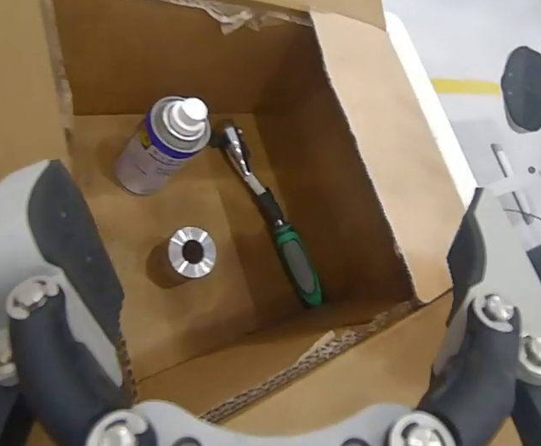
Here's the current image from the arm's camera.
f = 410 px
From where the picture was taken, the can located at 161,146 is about 10.7 inches away.
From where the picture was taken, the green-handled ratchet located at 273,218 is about 15.7 inches away.
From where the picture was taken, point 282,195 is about 17.0 inches away.
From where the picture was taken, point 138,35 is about 10.1 inches away.
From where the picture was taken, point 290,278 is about 15.8 inches away.
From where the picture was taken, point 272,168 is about 17.2 inches away.
